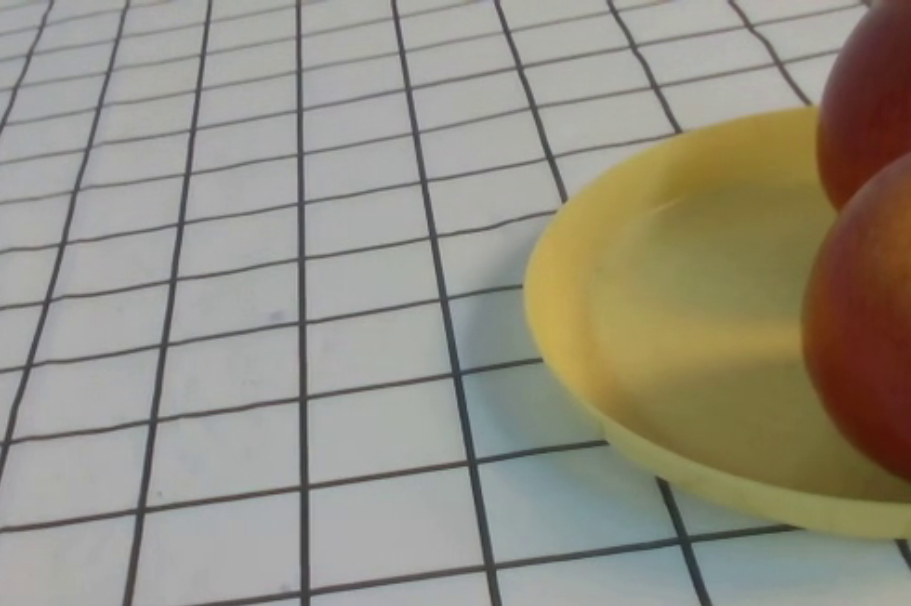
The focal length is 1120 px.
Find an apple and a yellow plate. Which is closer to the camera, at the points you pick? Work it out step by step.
Apple: at (874, 292), depth: about 25.1 cm
Yellow plate: at (668, 274), depth: about 35.8 cm
Compare the depths: 25.1 < 35.8
Closer to the camera: apple
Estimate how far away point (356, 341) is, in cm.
37.2
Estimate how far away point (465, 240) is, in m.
0.401
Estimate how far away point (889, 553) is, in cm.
26.8
